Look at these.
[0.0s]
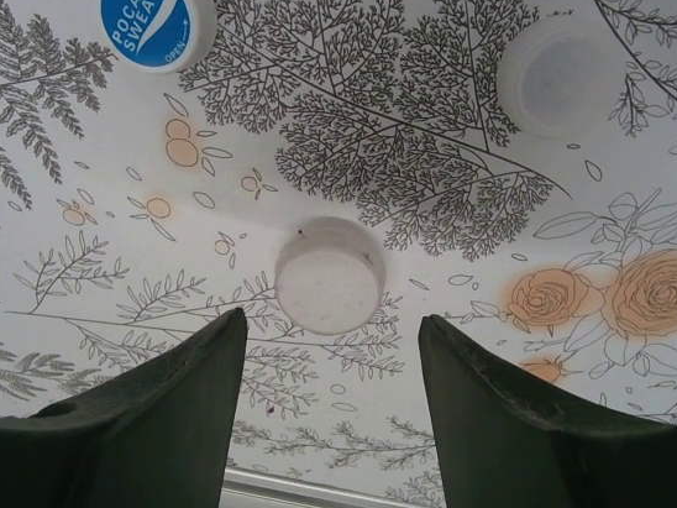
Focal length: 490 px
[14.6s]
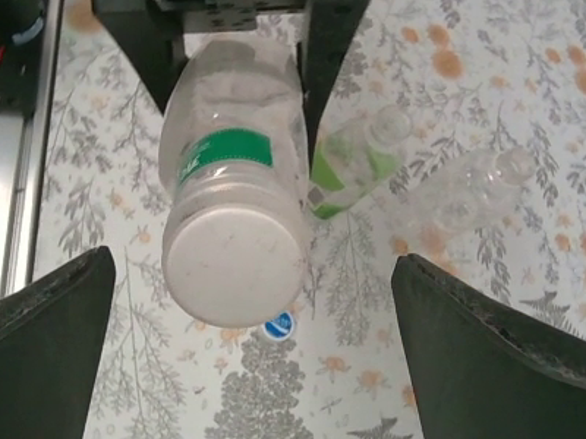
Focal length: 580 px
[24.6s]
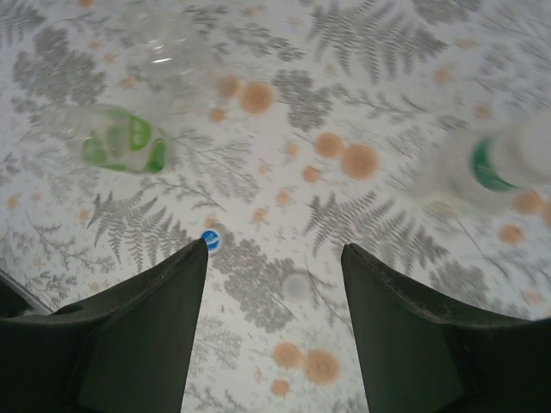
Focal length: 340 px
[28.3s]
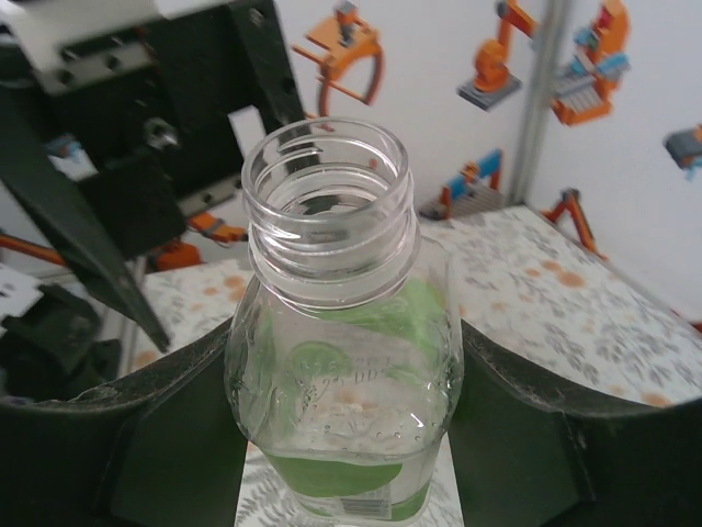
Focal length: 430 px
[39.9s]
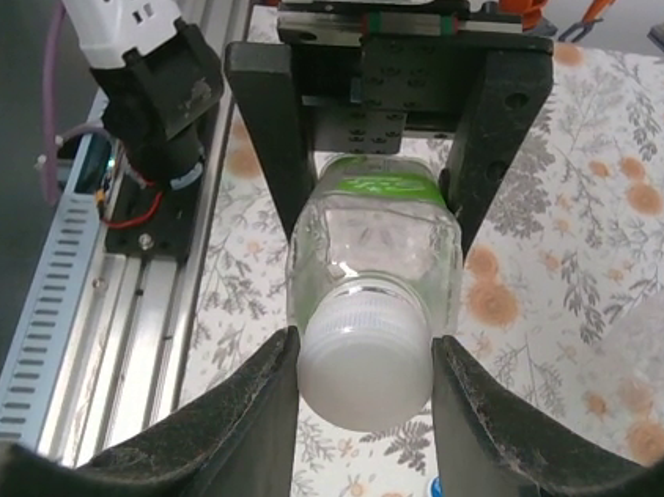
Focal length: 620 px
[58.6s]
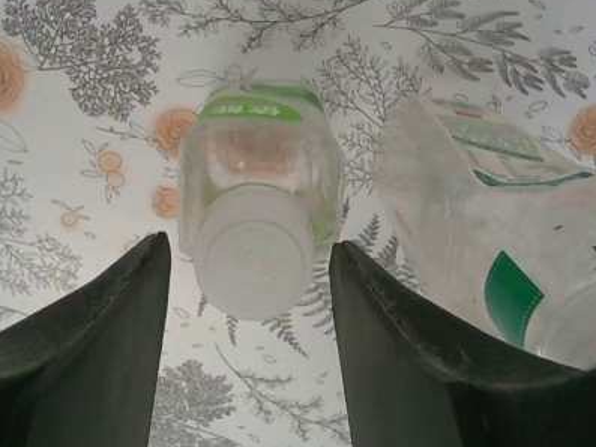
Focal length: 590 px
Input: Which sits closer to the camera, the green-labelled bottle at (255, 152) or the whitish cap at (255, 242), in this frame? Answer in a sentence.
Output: In this photo, of the green-labelled bottle at (255, 152) and the whitish cap at (255, 242), the one closer to the camera is the whitish cap.
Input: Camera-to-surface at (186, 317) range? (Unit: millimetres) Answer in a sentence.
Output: The depth of the surface at (186, 317) is 348 millimeters.
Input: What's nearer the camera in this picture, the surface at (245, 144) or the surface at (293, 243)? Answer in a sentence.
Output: Looking at the surface at (245, 144) and the surface at (293, 243), the camera sits closer to the surface at (293, 243).
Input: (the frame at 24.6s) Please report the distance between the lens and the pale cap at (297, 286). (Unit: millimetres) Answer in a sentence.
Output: From where the picture was taken, the pale cap at (297, 286) is about 393 millimeters away.
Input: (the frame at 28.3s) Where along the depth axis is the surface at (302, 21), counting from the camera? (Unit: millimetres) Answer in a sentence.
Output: The range from the camera to the surface at (302, 21) is 621 millimeters.
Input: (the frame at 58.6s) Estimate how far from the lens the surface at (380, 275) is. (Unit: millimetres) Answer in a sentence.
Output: From the lens, the surface at (380, 275) is about 117 millimeters away.
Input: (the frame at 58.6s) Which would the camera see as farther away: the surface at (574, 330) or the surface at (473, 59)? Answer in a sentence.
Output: Between the surface at (574, 330) and the surface at (473, 59), the greater distance from the camera belongs to the surface at (473, 59).
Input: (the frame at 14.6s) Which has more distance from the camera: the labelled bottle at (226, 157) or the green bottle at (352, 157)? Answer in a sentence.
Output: Depth comparison of the green bottle at (352, 157) and the labelled bottle at (226, 157): the farther is the green bottle.
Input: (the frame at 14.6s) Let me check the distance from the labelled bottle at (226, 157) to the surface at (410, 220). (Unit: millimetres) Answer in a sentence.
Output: The surface at (410, 220) lies at a distance from the labelled bottle at (226, 157) of about 443 millimeters.
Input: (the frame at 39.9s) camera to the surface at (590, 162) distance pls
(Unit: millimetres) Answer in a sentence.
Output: The distance between the lens and the surface at (590, 162) is 641 millimeters.
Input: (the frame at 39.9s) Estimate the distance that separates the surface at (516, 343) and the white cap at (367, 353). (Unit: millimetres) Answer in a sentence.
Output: The vector from the surface at (516, 343) to the white cap at (367, 353) has a length of 417 millimeters.
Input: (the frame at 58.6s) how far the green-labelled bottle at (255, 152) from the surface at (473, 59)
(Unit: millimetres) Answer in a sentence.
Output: distance from the green-labelled bottle at (255, 152) to the surface at (473, 59) is roughly 156 millimeters
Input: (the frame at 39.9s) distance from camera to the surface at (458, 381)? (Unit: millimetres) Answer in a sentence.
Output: The distance from the camera to the surface at (458, 381) comes out to 109 millimeters.
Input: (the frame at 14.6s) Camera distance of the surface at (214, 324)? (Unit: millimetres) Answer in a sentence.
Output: The camera sees the surface at (214, 324) at a depth of 161 millimeters.
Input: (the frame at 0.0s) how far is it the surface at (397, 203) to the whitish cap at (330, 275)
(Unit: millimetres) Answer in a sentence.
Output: Going straight from the surface at (397, 203) to the whitish cap at (330, 275) covers 34 millimeters.
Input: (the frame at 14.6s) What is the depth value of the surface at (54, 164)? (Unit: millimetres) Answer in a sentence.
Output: The distance from the camera to the surface at (54, 164) is 493 millimeters.
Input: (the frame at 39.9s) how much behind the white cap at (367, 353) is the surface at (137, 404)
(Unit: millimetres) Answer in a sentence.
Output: Behind the white cap at (367, 353), at a greater camera distance, sits the surface at (137, 404), by 336 millimeters.
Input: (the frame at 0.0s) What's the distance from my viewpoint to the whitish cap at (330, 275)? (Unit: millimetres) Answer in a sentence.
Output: The z-distance from the camera to the whitish cap at (330, 275) is 172 millimeters.
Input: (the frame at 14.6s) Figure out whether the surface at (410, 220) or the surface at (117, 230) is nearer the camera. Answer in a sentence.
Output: In the depth comparison of the surface at (117, 230) and the surface at (410, 220), the closer one is the surface at (117, 230).
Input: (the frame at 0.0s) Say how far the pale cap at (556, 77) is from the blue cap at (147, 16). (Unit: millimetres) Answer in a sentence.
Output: The pale cap at (556, 77) and the blue cap at (147, 16) sit about 117 millimeters from each other.
